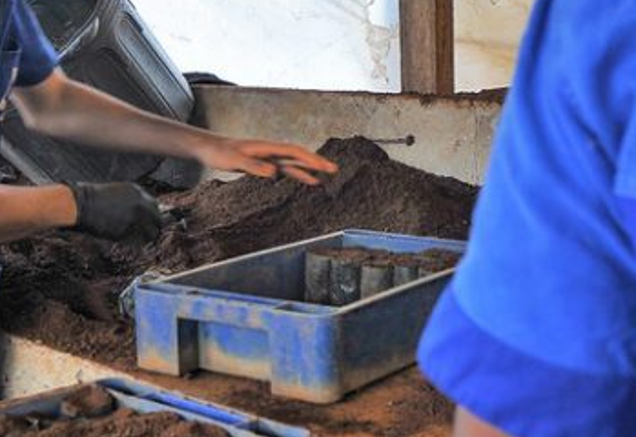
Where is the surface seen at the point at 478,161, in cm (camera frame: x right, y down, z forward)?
(45, -16, 348)

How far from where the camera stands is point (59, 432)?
186cm

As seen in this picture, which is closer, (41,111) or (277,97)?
(41,111)

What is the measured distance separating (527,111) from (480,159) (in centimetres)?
281

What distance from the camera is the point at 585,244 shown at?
2.22ft

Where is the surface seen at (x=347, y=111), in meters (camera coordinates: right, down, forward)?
(0.09, -0.33, 3.82)

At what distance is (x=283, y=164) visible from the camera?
2523mm

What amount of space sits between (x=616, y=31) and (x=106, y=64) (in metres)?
3.43

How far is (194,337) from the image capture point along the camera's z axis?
2.20 metres

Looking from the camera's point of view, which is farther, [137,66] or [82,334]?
[137,66]

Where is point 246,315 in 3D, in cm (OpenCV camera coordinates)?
(-12, 16, 207)

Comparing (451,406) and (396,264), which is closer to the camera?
(451,406)

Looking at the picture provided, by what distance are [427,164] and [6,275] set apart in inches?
53.2

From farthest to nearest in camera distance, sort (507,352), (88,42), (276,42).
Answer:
1. (276,42)
2. (88,42)
3. (507,352)

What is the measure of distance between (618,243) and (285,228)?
2.43 metres

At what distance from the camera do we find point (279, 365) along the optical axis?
6.76 ft

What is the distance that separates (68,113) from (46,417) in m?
0.99

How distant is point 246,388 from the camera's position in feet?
6.96

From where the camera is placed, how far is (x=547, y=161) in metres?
0.68

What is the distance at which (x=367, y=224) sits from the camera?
119 inches

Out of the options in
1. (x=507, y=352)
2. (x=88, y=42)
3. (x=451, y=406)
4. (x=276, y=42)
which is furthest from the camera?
(x=276, y=42)

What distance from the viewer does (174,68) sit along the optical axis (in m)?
4.25

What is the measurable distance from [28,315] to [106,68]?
1.58m
